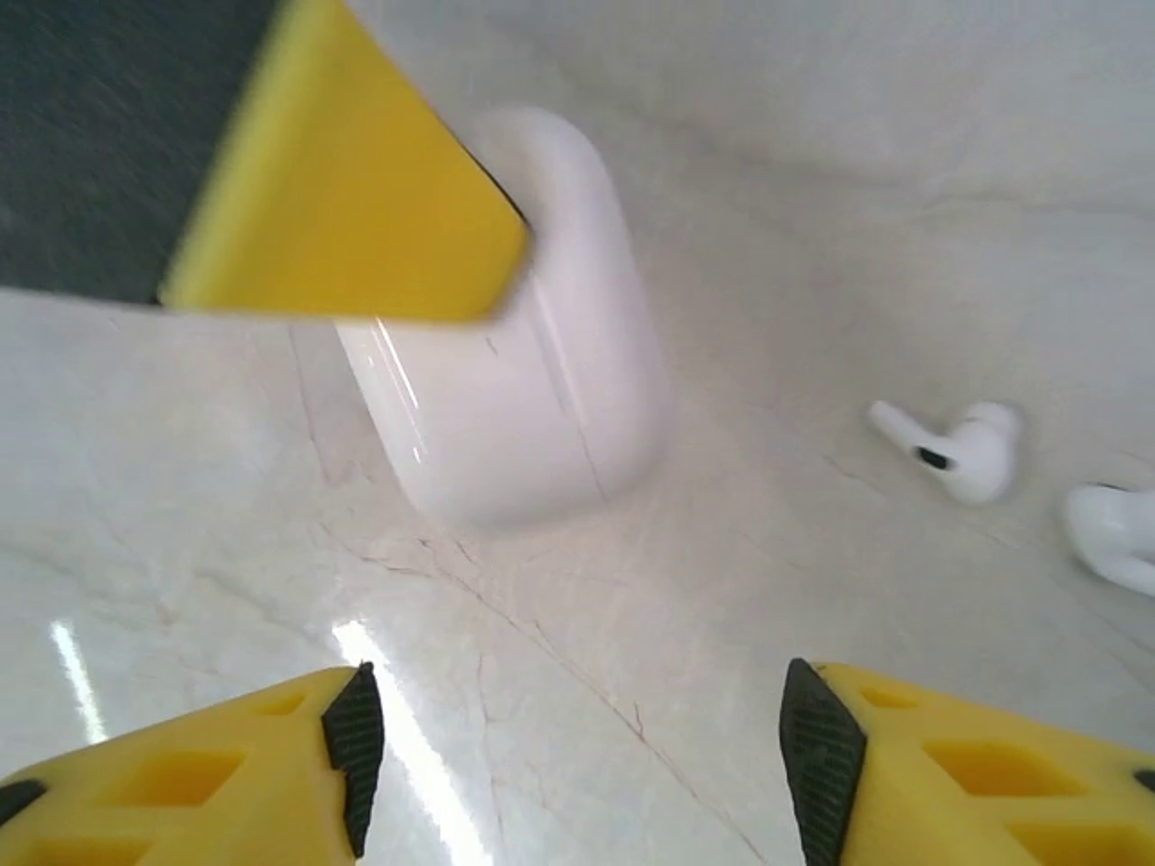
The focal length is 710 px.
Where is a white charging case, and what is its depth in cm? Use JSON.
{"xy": [524, 415], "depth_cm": 9.6}
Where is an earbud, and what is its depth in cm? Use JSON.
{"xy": [1108, 522], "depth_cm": 14.6}
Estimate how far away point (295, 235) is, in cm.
7.1
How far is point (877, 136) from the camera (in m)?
0.187
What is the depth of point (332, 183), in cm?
7.0
